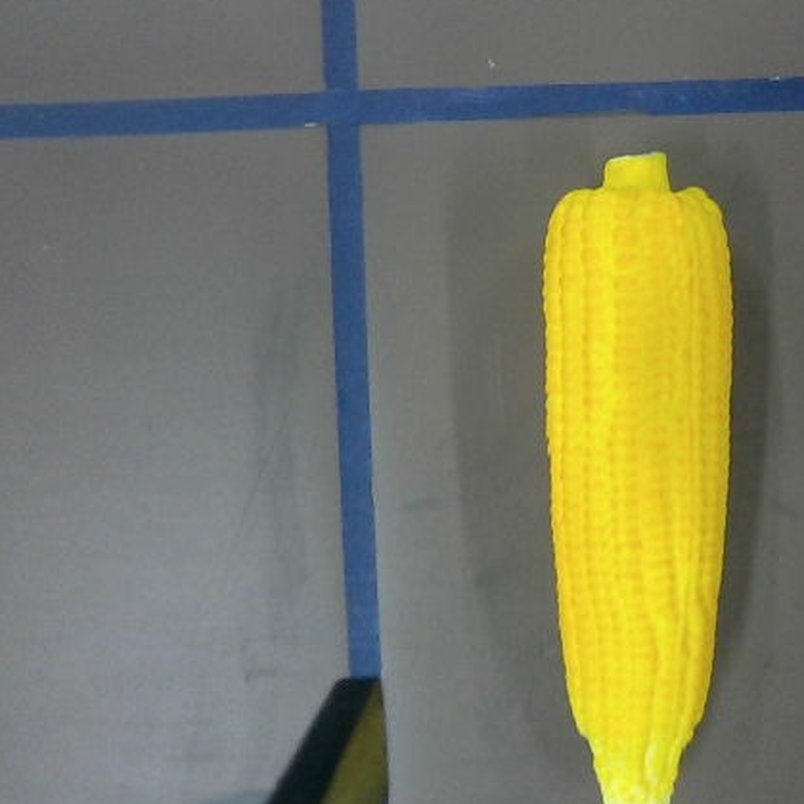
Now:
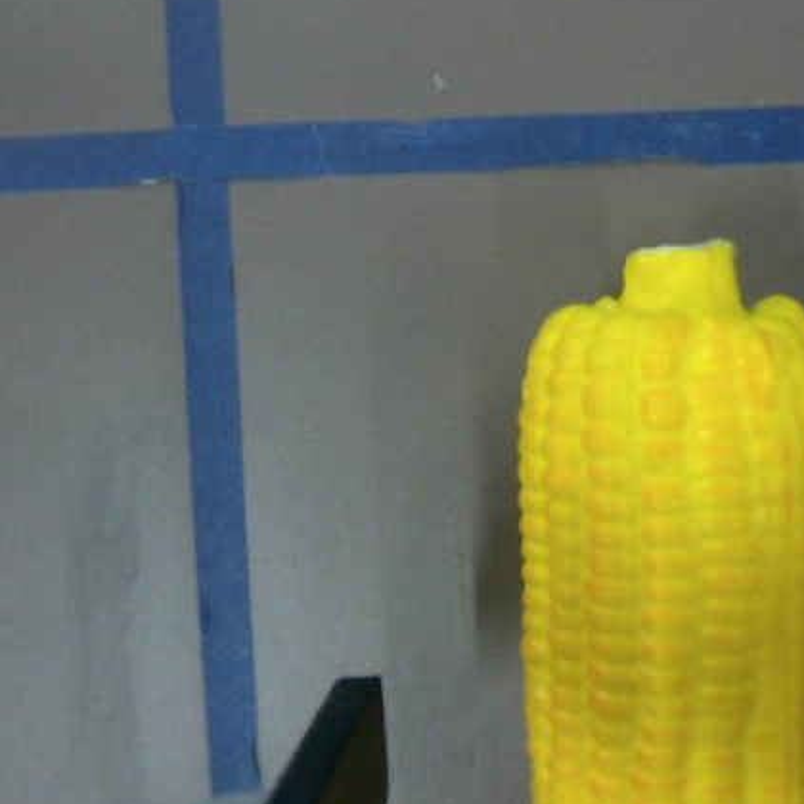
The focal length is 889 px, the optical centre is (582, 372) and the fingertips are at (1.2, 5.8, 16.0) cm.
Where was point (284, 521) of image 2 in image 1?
[391, 340]
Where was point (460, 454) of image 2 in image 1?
[501, 294]
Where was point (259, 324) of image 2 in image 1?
[377, 216]
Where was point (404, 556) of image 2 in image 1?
[466, 362]
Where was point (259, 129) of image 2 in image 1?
[379, 92]
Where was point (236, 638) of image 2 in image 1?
[359, 416]
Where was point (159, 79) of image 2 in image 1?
[317, 59]
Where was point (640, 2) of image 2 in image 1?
[613, 17]
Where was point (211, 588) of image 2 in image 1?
[344, 384]
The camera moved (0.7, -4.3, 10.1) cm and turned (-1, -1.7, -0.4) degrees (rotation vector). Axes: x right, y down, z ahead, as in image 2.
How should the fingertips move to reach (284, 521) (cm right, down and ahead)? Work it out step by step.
Match in image 1: (391, 340)
Lens distortion: small
Without the rotation = (391, 340) rotated by (1, 1.7, 0.4) degrees = (419, 323)
Disparity in y = 323 - 521 = -198 px
Pixels from centre = 323 - 372 = -49 px
Depth = (focal length × move down - pixels from centre × move ahead) / disparity = (889 × (-4.3) - (-49) × 10.1) / (-198) = (-3822.7 - (-494.9)) / (-198) = -3327.8 / (-198) = 16.8 cm
Right of the camera = (x - centre x) × depth / focal length = (284 - 582) × 16.8 / 889 = -5.6 cm
Down from the camera = (y - centre y) × depth / focal length = (521 - 372) × 16.8 / 889 = 2.8 cm
Offset = (right, down, depth) - fingertips = (-5.6, 2.8, 16.8) - (1.2, 5.8, 16.0) = (-6.8, -3.0, 0.8) cm
Between the fingers? no
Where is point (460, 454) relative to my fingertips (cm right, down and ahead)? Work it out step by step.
Match in image 1: (501, 294)
Lens distortion: small
Without the rotation = (501, 294) rotated by (1, 1.7, 0.4) degrees = (528, 278)
Disparity in y = 278 - 454 = -176 px
Pixels from centre = 278 - 372 = -94 px
Depth = (focal length × move down - pixels from centre × move ahead) / disparity = (889 × (-4.3) - (-94) × 10.1) / (-176) = (-3822.7 - (-949.4)) / (-176) = -2873.3 / (-176) = 16.3 cm
Right of the camera = (x - centre x) × depth / focal length = (460 - 582) × 16.3 / 889 = -2.2 cm
Down from the camera = (y - centre y) × depth / focal length = (454 - 372) × 16.3 / 889 = 1.5 cm
Offset = (right, down, depth) - fingertips = (-2.2, 1.5, 16.3) - (1.2, 5.8, 16.0) = (-3.4, -4.3, 0.3) cm
Between the fingers? no
